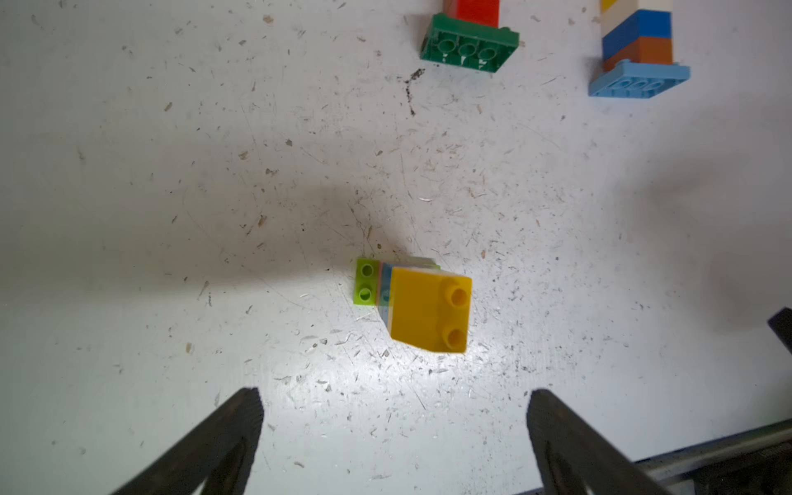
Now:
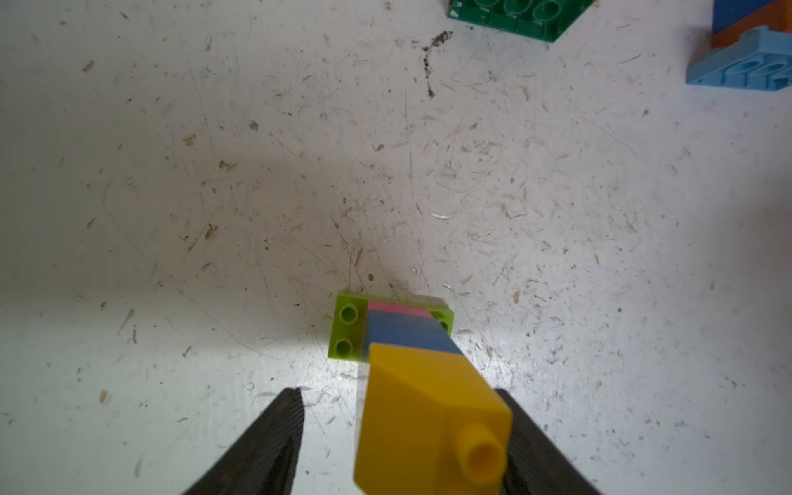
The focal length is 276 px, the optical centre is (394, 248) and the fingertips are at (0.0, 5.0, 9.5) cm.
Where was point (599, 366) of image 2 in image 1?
[546, 300]
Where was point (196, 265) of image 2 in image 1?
[253, 245]
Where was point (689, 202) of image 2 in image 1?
[599, 178]
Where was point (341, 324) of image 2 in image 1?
[362, 277]
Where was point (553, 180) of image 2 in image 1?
[503, 168]
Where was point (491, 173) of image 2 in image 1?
[458, 166]
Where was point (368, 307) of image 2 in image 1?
[381, 262]
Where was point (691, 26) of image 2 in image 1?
[588, 56]
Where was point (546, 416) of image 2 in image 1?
[511, 339]
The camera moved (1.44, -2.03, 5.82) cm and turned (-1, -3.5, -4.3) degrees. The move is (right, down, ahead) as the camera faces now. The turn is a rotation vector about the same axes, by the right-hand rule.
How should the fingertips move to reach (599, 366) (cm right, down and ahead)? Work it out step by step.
Same point in image 1: (546, 300)
Lens distortion: small
Without the rotation = (546, 300) rotated by (1, 3.5, 4.3) degrees = (564, 309)
Disparity in y = 309 - 366 = -57 px
Pixels from centre = 309 - 248 = 61 px
Depth = (focal length · move down - pixels from centre · move ahead) / disparity = (276 · (-2.03) - 61 · 5.82) / (-57) = (-560.28 - 355.02) / (-57) = -915.3 / (-57) = 16.1 cm
Right of the camera ≈ 11.9 cm
Down from the camera ≈ 6.4 cm
Offset = (right, down, depth) - fingertips = (11.9, 6.4, 16.1) - (0.0, 5.0, 9.5) = (11.9, 1.4, 6.6) cm
Would closing now pinch that exact spot? no
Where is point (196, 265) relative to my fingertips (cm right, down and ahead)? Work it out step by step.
Same point in image 1: (253, 245)
Lens distortion: small
Without the rotation = (253, 245) rotated by (1, 3.5, 4.3) degrees = (274, 231)
Disparity in x = 274 - 196 = 78 px
Pixels from centre = 274 - 394 = -120 px
Depth = (focal length · move right - pixels from centre · move ahead) / disparity = (276 · 1.44 - (-120) · 5.82) / 78 = (397.44 - (-698.4)) / 78 = 1095.84 / 78 = 14.0 cm
Right of the camera = (x - centre x) · depth / focal length = (196 - 394) · 14.0 / 276 = -10.0 cm
Down from the camera = (y - centre y) · depth / focal length = (265 - 248) · 14.0 / 276 = 0.9 cm
Offset = (right, down, depth) - fingertips = (-10.0, 0.9, 14.0) - (0.0, 5.0, 9.5) = (-10.0, -4.1, 4.5) cm
Would closing now pinch that exact spot? no
